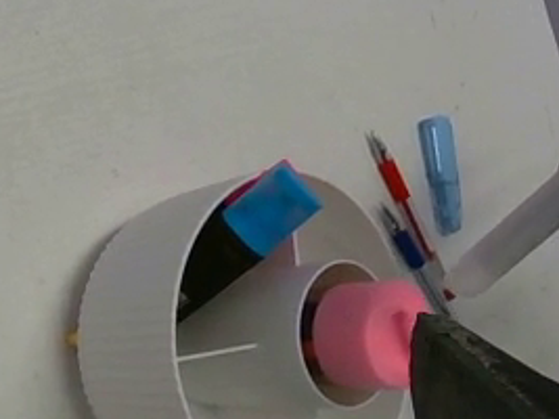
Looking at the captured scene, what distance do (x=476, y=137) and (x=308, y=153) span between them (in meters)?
0.197

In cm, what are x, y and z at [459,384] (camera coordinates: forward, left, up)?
(12.1, -2.6, -2.5)

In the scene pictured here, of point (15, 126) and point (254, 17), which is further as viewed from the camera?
point (254, 17)

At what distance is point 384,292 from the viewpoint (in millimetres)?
316

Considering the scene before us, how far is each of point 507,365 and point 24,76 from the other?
0.324m

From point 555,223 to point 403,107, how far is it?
259mm

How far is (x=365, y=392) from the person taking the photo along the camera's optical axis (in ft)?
1.133

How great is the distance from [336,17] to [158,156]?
18.9 cm

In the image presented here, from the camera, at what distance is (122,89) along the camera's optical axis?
0.428 metres

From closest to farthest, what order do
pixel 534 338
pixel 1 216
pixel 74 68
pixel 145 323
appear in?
1. pixel 145 323
2. pixel 1 216
3. pixel 74 68
4. pixel 534 338

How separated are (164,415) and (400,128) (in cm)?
33.4

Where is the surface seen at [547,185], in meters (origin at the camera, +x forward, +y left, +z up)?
(0.355, -0.111, 0.010)

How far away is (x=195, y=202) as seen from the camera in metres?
0.353

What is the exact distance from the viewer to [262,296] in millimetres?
345

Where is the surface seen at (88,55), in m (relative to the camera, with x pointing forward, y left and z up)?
(0.416, 0.097, 0.078)

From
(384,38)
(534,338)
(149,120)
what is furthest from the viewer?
(534,338)

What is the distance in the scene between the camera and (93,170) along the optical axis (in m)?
0.407

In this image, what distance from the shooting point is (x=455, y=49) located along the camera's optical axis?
0.663m

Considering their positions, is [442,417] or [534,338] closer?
[442,417]

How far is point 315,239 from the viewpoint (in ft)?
1.337

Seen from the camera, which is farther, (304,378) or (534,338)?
(534,338)

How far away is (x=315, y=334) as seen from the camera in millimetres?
325

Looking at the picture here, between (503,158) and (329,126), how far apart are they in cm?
21.1
